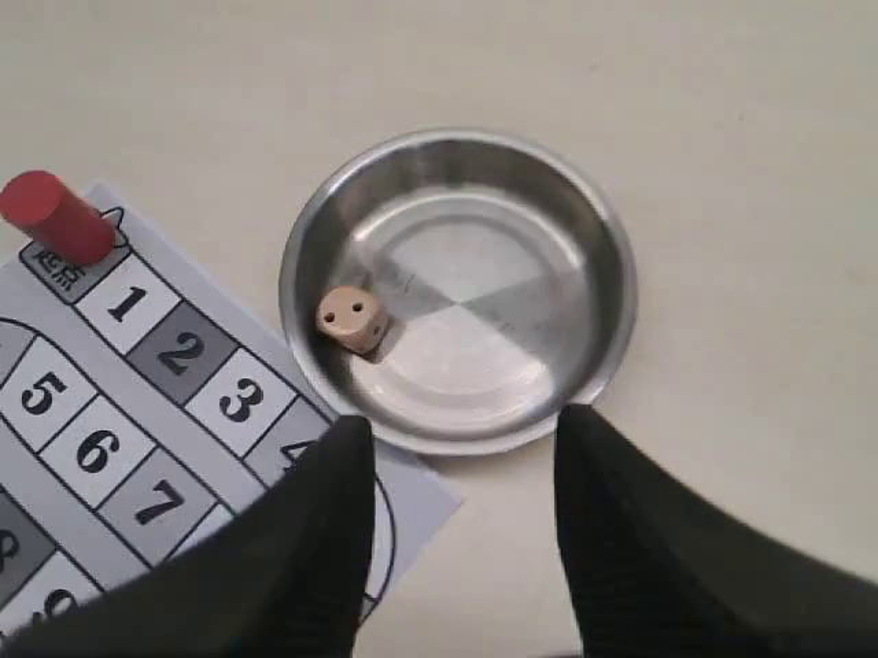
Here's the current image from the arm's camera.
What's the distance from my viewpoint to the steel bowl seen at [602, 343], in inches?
approx. 13.6 in
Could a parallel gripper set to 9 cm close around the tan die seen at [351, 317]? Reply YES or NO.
YES
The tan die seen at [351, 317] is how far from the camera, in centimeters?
approx. 35.2 cm
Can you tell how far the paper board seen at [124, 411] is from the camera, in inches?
approx. 14.4 in
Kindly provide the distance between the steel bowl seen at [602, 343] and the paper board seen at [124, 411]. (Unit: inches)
approx. 10.1 in
